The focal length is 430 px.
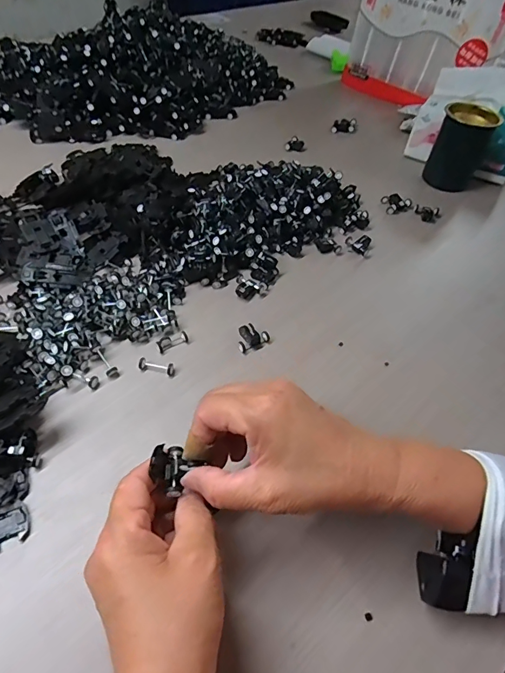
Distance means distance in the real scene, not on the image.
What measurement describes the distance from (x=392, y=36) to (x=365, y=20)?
0.069 meters

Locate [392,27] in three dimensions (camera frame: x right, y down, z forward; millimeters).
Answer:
(256, -567, 781)

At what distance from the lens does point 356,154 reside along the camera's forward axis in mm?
691

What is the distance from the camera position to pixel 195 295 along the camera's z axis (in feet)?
1.500

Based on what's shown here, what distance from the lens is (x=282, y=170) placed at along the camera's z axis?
565 mm

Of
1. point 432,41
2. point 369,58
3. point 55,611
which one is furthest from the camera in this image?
point 369,58

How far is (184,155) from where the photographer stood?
25.31 inches

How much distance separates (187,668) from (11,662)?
0.135 m

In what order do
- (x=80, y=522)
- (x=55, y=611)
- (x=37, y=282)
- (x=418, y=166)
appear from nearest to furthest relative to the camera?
(x=55, y=611) < (x=80, y=522) < (x=37, y=282) < (x=418, y=166)

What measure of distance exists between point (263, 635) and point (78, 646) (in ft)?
0.373

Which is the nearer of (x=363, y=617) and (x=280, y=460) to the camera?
(x=280, y=460)

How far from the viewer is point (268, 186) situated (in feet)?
1.715

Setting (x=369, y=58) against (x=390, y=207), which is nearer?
(x=390, y=207)

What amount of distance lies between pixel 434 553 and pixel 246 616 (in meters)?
0.134

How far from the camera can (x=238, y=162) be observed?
63.3 centimetres

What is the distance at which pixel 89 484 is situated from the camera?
32.2 centimetres

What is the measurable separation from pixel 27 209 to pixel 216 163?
0.273m

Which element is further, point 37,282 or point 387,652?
point 37,282

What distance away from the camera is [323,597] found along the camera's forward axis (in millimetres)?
289

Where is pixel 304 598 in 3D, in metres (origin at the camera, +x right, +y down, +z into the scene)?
(0.035, 0.177, 0.288)

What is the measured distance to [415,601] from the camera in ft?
0.928

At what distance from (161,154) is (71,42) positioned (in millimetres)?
271

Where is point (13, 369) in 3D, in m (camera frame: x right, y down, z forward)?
(-0.204, 0.028, 0.364)
